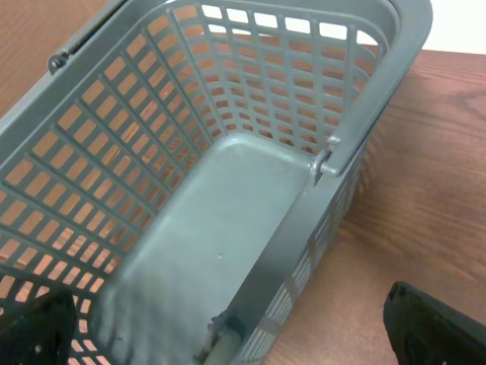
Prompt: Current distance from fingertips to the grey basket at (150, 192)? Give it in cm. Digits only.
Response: 39

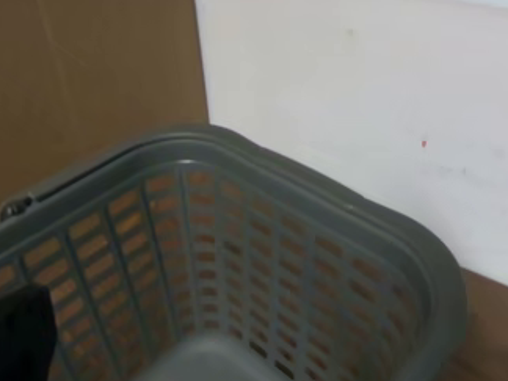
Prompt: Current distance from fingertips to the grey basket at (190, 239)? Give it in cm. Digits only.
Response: 41

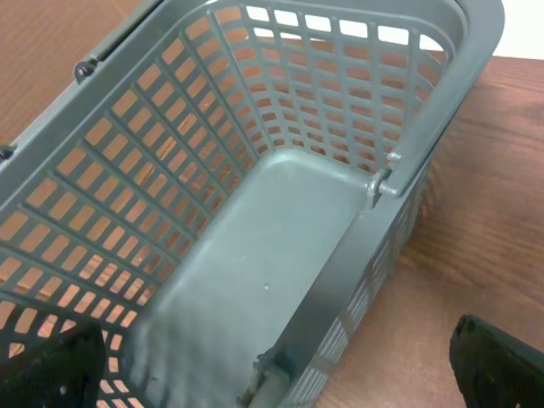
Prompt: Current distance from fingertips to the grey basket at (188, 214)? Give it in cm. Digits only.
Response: 39

